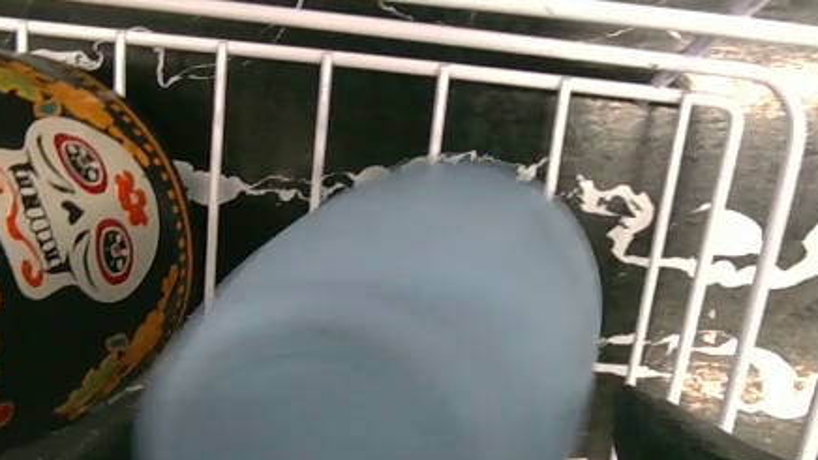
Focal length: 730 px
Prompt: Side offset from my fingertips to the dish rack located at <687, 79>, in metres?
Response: 0.075 metres right, approximately.

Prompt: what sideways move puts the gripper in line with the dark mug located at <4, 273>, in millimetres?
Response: Estimate: 72 millimetres left.

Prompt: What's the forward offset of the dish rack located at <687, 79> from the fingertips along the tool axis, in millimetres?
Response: Roughly 93 millimetres ahead of the tips.

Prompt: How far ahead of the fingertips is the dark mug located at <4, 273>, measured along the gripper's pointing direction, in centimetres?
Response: Approximately 0.7 centimetres.

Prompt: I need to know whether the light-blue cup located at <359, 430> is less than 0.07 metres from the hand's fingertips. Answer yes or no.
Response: yes

